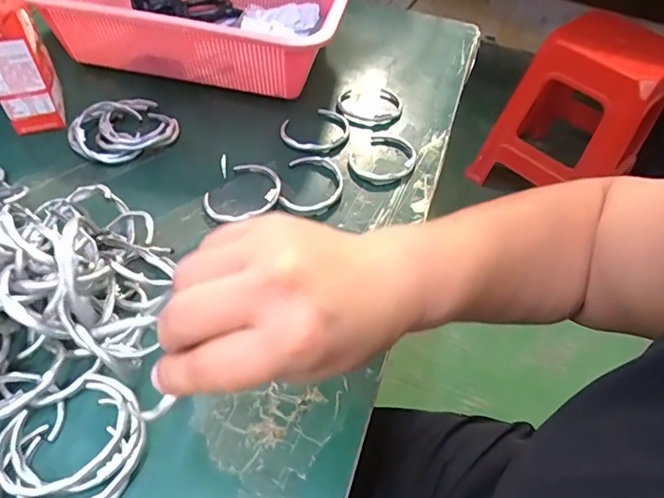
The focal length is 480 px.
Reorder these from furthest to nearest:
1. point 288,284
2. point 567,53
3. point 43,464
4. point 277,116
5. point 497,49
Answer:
point 497,49
point 567,53
point 277,116
point 43,464
point 288,284

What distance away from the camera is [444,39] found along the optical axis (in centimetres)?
58.9

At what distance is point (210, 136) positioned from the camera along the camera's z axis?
17.53 inches

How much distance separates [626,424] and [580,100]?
54.52 inches

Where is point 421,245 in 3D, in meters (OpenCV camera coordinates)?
(0.044, -0.002, 0.237)

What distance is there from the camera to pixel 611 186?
1.041ft

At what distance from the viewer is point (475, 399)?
1075mm

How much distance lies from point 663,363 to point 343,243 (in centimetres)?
13.3

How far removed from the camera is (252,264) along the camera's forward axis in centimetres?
19.0

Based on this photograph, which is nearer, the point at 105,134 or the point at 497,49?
the point at 105,134

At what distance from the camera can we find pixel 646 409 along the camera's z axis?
0.583 ft

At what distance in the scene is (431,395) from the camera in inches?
42.60

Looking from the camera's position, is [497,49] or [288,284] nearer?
[288,284]

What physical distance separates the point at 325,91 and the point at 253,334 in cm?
37.7

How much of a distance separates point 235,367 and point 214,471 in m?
0.12

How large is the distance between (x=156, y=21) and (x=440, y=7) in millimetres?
1716

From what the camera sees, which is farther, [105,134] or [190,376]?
[105,134]

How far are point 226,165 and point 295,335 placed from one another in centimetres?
27.6

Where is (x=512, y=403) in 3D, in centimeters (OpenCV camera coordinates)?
(39.9, 34.4, 106.9)

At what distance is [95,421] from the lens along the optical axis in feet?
0.92

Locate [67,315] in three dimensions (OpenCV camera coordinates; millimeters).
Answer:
(-142, 36, 258)

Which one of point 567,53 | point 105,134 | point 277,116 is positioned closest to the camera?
point 105,134

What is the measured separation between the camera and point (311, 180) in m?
0.42
